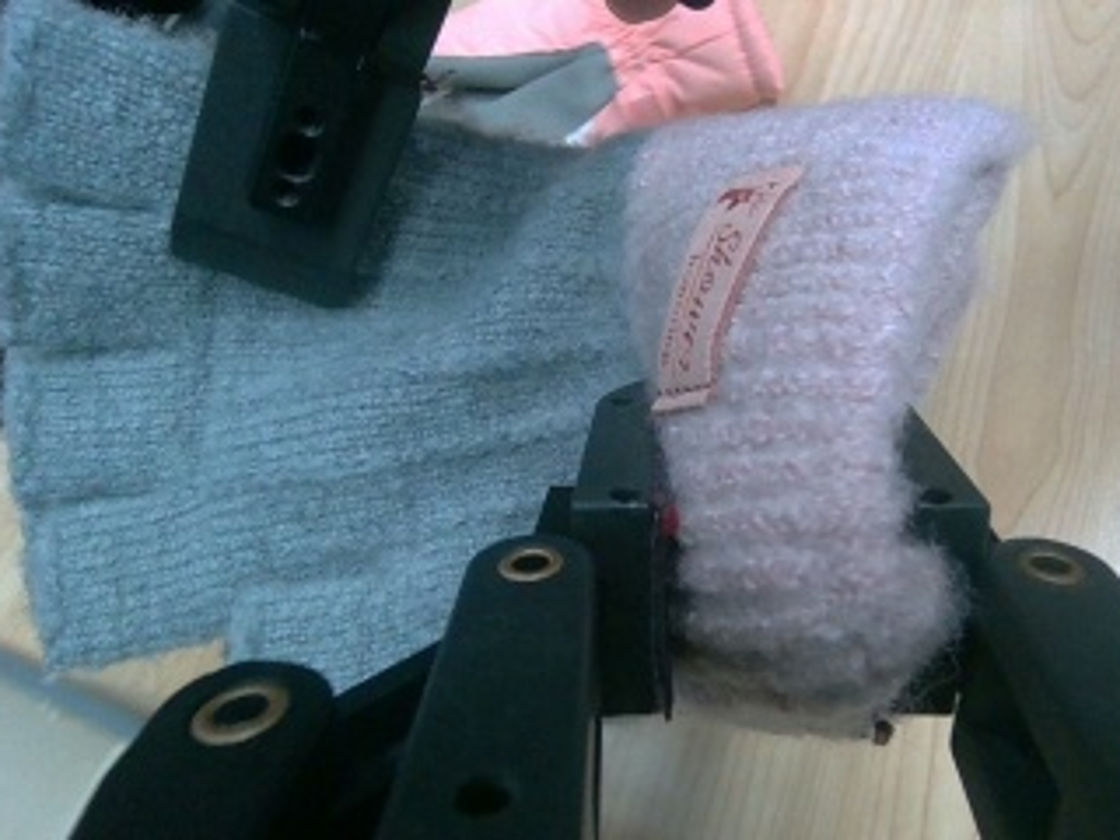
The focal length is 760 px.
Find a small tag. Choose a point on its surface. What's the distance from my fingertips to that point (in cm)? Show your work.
Where the fingertips would meet: at (740, 471), depth ≈ 11.4 cm
Small tag: at (719, 253), depth ≈ 8.7 cm
Ahead = object depth − fingertip depth = 8.7 − 11.4 = -2.7 cm
Right of the fingertips ≈ -0.5 cm
Down from the fingertips ≈ -2.7 cm
Distance = √(ahead² + right² + down²) = √((-2.7)² + (-0.5)² + (-2.7)²) = 3.9 cm
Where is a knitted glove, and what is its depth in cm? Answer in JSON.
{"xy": [281, 453], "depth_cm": 12.2}
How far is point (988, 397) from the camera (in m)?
0.242
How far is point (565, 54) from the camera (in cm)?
32.6
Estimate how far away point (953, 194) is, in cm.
8.3
